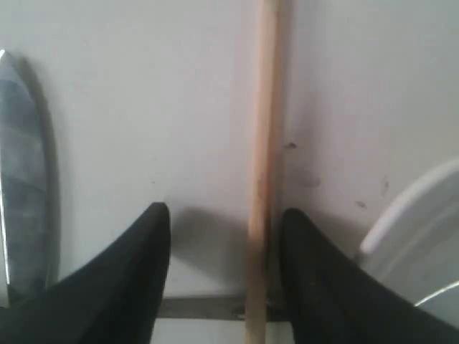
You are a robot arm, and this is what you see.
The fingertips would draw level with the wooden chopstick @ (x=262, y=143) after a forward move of 1.1 cm.
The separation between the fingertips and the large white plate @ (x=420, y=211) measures 6.4 cm.
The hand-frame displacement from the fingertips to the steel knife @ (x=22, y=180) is 7.1 cm to the left, 2.1 cm up and 1.2 cm forward.
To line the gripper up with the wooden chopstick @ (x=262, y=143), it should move 1.2 cm to the right and 3.4 cm up.
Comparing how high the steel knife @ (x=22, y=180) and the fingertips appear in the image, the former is higher.
